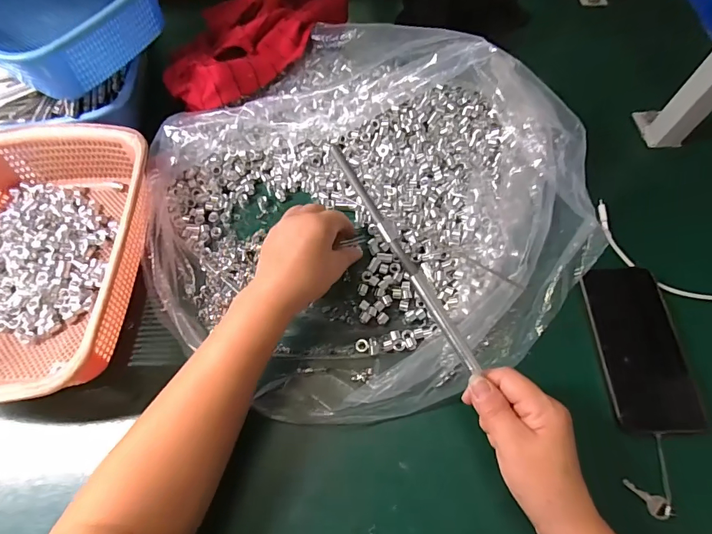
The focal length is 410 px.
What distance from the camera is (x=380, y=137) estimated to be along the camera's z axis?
0.496 m

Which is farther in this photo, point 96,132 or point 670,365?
point 96,132

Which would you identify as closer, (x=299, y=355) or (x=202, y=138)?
(x=299, y=355)

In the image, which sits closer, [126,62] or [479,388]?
[479,388]

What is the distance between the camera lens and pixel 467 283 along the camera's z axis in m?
0.426

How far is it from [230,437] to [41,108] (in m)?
0.440

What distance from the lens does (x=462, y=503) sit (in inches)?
13.97

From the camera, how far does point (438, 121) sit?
1.620ft

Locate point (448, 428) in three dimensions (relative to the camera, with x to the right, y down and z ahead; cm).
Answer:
(8.6, 15.0, 38.1)

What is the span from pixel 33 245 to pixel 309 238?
0.313 m

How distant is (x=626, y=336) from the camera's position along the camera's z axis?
398 mm

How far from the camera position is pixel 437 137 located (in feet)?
1.592

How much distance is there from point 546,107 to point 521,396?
29.0cm

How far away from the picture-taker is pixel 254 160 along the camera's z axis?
19.84 inches

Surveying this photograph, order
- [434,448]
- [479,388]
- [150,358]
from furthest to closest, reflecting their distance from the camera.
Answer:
[150,358]
[434,448]
[479,388]

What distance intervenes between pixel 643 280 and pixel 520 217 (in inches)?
5.33

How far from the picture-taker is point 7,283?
1.409 feet

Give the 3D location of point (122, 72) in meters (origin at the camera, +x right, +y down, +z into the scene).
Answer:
(-0.281, -0.233, 0.495)

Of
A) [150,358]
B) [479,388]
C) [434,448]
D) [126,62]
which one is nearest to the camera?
[479,388]

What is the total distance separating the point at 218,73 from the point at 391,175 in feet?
0.758

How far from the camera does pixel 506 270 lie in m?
0.421

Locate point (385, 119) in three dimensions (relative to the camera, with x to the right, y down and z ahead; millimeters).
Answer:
(36, -179, 499)

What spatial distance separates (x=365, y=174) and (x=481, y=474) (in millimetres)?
331
